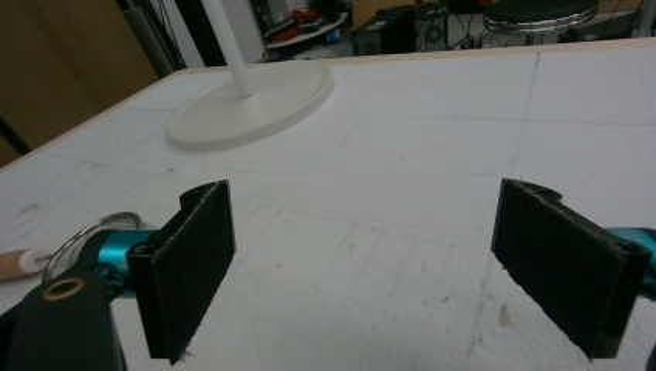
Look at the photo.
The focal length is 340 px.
* **the spot at pixel (x=475, y=334) range from camera:** 140 mm
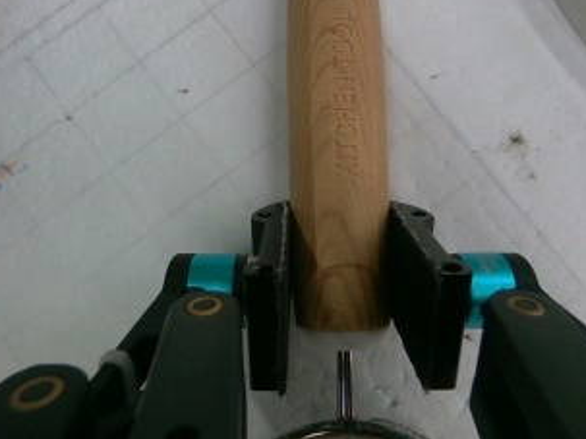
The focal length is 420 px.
* **the spot at pixel (x=20, y=263) range from camera:** 109 mm
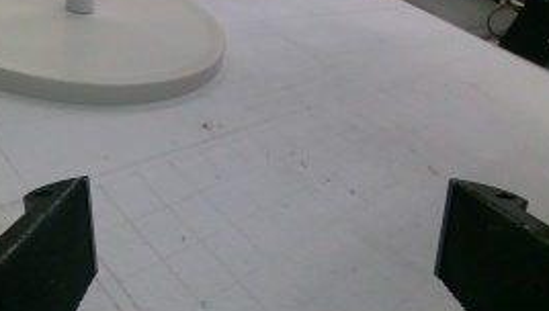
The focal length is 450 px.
* **the mat at (x=281, y=244) range from camera:** 199 mm
